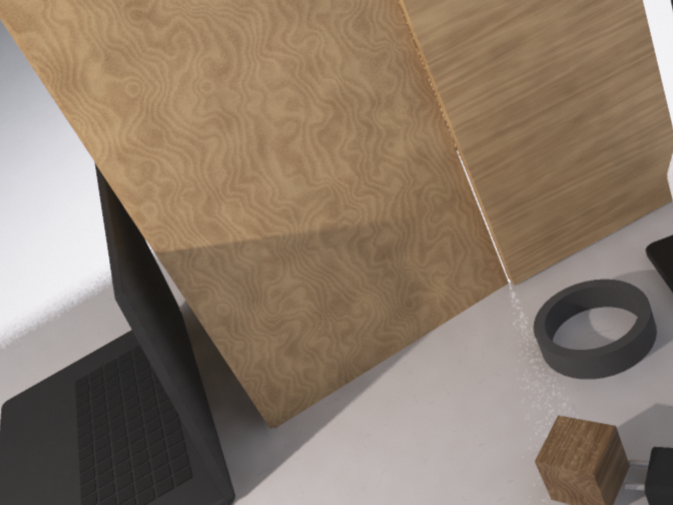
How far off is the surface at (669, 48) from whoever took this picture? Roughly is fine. about 41 inches
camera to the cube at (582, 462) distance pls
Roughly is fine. about 22 inches
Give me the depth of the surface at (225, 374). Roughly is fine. about 35 inches
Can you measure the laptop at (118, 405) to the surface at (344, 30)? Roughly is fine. about 19 inches
